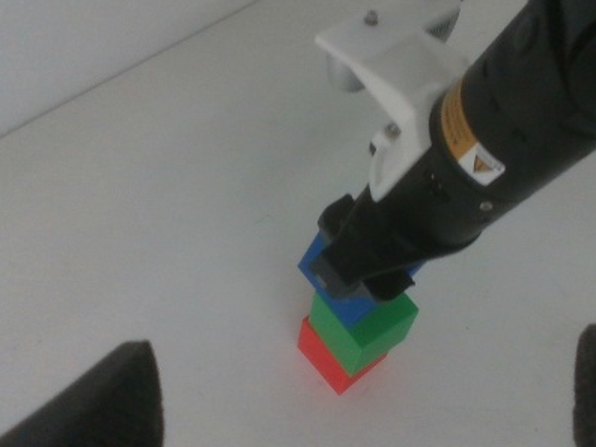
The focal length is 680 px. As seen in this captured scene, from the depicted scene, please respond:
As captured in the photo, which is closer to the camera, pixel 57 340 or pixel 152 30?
pixel 57 340

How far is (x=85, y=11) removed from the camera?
1.971 feet

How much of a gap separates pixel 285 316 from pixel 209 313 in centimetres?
6.1

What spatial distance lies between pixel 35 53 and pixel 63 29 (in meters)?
0.031

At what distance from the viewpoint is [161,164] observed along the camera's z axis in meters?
0.651

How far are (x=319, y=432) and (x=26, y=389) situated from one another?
21.5 cm

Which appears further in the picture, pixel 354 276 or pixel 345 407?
pixel 345 407

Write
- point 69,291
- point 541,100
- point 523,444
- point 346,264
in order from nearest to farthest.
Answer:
point 541,100 → point 346,264 → point 523,444 → point 69,291

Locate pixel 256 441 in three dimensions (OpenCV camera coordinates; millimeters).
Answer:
(-29, 157, 499)

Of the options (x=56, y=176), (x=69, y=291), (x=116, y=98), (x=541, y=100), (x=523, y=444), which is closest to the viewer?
(x=541, y=100)

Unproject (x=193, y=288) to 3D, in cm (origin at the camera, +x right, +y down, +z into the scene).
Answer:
(-8.6, 5.4, 57.4)

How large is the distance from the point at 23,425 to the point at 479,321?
504 millimetres

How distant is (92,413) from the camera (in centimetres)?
9.6

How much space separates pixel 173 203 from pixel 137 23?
0.176 meters

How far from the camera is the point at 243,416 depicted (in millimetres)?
510

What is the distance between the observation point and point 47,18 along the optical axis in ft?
1.899

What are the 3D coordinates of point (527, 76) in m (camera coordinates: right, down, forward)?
(0.077, -0.050, 0.224)

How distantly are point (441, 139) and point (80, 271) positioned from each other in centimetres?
39.7

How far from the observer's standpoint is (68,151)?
654 mm

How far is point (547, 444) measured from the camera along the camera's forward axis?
49.9cm

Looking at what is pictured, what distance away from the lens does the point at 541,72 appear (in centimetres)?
21.9

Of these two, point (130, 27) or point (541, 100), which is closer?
point (541, 100)

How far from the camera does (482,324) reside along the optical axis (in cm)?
55.7
